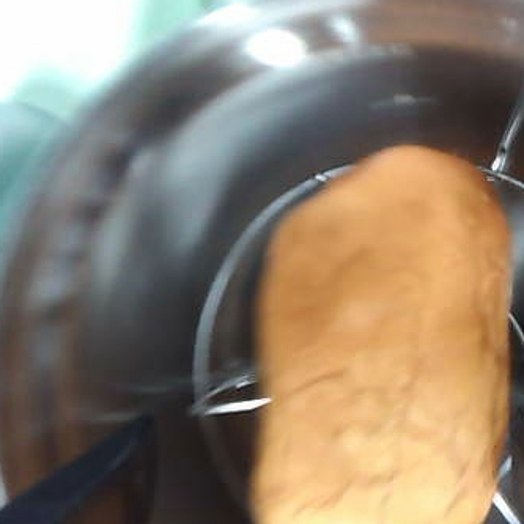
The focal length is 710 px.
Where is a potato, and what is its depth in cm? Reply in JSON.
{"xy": [381, 373], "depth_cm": 13.3}
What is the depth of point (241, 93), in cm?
14.5
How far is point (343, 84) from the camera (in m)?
0.149
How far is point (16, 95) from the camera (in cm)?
18.7
